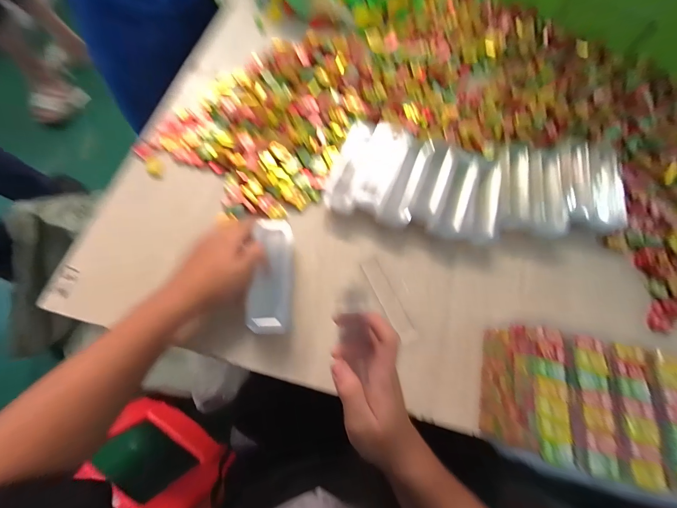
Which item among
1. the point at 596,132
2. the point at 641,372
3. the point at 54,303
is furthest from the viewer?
the point at 596,132

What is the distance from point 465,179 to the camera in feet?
1.43

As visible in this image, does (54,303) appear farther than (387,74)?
No

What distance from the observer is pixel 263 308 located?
0.35 metres

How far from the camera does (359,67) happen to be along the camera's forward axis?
52.0cm

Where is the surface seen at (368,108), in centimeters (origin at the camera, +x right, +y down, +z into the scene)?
(5.2, -25.1, 48.9)

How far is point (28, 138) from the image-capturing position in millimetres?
1383

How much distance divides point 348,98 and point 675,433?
1.856 feet

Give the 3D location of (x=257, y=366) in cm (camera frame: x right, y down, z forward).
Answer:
(-10.5, 14.5, 36.7)

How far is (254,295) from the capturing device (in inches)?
13.81

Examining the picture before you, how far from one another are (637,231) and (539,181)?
20.5 centimetres

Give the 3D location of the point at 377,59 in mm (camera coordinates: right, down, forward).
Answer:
(71, -351, 513)

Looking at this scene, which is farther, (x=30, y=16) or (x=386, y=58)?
(x=30, y=16)

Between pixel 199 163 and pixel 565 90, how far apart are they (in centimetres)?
68.1

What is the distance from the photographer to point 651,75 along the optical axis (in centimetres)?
57.6

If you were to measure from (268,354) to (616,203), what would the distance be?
1.924 ft

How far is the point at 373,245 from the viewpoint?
1.388ft

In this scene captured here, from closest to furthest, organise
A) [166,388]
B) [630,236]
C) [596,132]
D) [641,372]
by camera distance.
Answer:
[641,372] < [630,236] < [596,132] < [166,388]

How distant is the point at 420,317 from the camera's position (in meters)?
0.40

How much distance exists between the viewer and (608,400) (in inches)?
10.31

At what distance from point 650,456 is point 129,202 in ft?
2.27

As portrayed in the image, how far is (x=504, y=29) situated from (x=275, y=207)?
0.60 metres

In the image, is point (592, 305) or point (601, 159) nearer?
point (592, 305)
